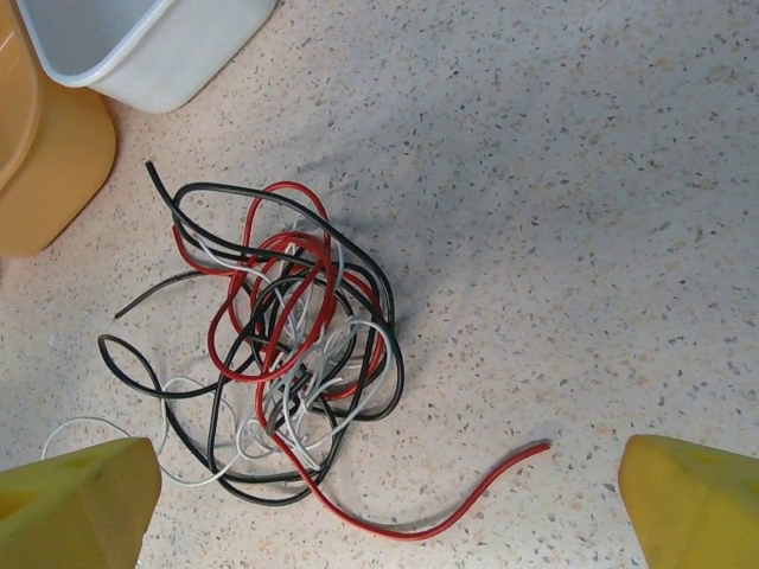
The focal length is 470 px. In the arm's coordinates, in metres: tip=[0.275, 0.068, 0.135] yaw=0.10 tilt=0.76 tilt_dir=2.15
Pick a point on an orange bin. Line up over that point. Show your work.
Orange bin: pixel (56, 129)
Where the gripper would land: (502, 417)
Error right in the image ~ -0.255 m
Error up in the image ~ 0.174 m
Image right, in the arm's axes = (cos(yaw), sin(yaw)) = (cos(0.10), sin(0.10)) = (0.995, 0.100)
Image up, in the arm's axes = (-sin(yaw), cos(yaw)) = (-0.100, 0.995)
Move = error right * image right + error up * image up = -0.255 * (0.995, 0.100) + 0.174 * (-0.100, 0.995) = (-0.271, 0.148) m
Target = tip + move = (0.275, 0.068) + (-0.271, 0.148) = (0.004, 0.216) m
Length of the move = sqrt((-0.271)**2 + 0.148**2) = 0.309 m
Lined up before the move (within 0.02 m)? 0.309 >= 0.02, so no
